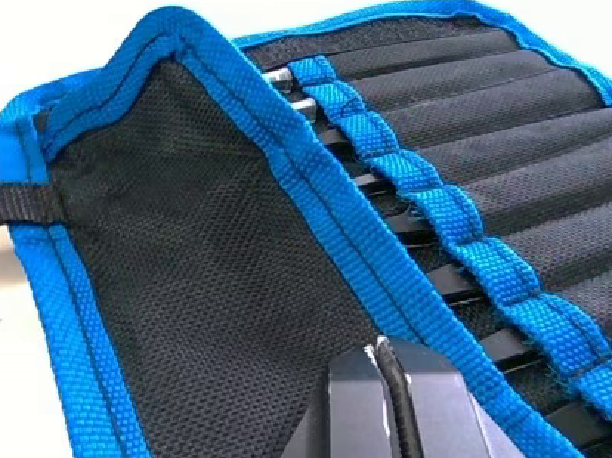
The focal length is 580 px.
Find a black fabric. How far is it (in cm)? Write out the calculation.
Position in the image: (226, 309)
Opposite edges: (130, 388), (358, 305)
Apparent size = √((358 - 130)² + (388 - 305)²) = 243 px
Real size ≈ 4.5 cm
Distance from the camera = focal length · real size / apparent size = 580 · 4.5 / 243 = 10.7 cm
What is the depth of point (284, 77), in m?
0.149
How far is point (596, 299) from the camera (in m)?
0.111
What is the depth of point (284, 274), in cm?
11.8
